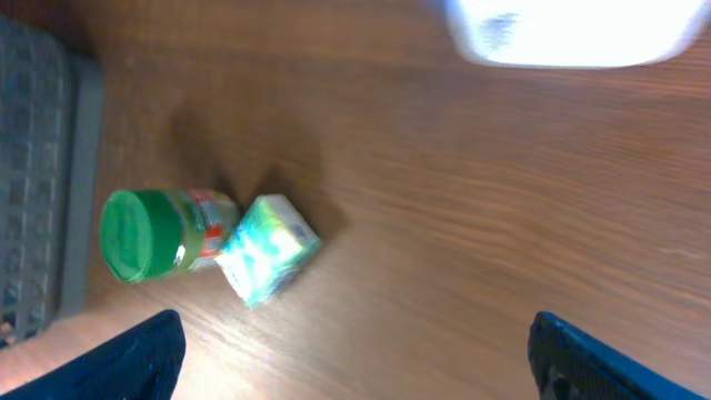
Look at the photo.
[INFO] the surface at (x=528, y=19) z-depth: 15.6 centimeters
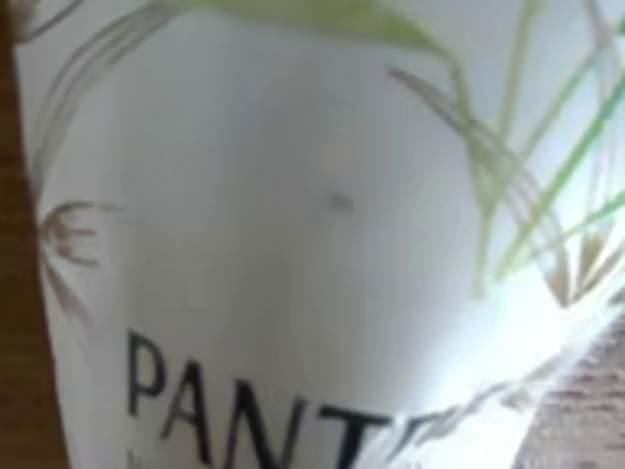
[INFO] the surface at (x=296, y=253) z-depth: 7.5 centimeters
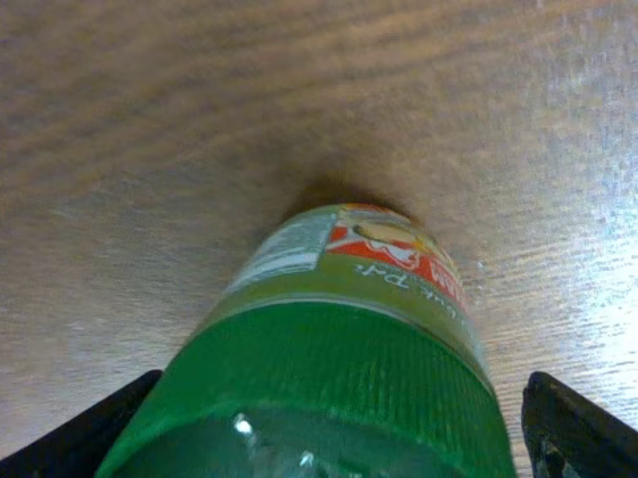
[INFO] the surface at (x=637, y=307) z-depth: 12.6 centimeters
